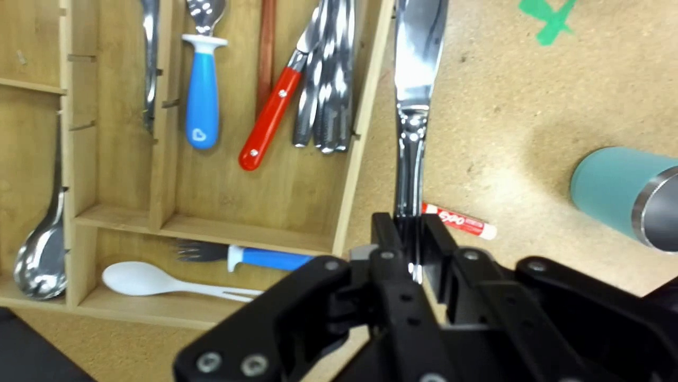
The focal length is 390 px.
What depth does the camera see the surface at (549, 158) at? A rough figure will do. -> approx. 47 centimetres
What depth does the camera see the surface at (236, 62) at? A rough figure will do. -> approx. 30 centimetres
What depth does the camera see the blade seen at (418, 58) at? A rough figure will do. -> approx. 15 centimetres
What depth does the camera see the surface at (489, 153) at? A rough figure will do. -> approx. 46 centimetres
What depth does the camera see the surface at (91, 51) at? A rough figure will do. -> approx. 28 centimetres
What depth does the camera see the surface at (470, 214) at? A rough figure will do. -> approx. 48 centimetres
